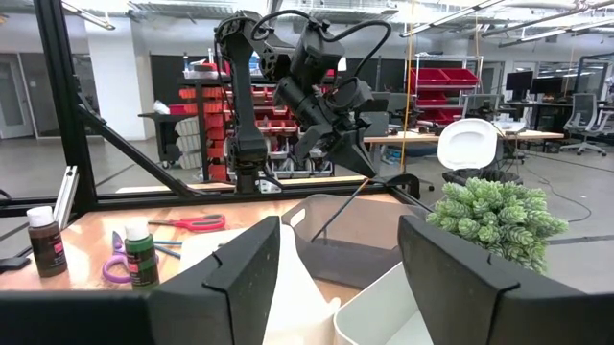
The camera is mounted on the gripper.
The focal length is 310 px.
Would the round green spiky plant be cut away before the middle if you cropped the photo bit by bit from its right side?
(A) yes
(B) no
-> A
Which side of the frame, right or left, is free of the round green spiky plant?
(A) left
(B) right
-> A
